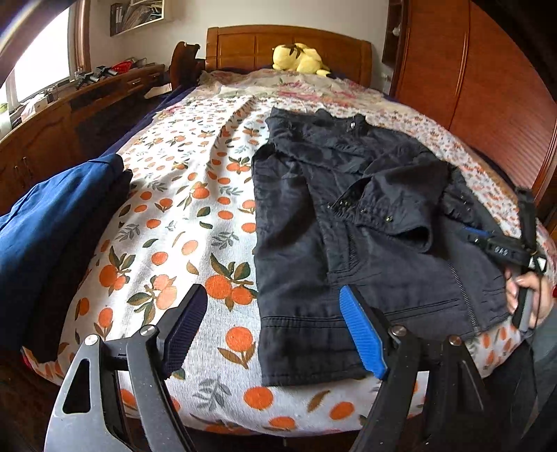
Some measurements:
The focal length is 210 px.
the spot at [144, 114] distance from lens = 37.4 in
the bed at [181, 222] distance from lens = 9.5 in
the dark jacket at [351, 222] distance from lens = 9.7 in
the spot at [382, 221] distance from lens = 9.4 in
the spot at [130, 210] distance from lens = 10.1 in
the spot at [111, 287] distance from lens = 6.7 in
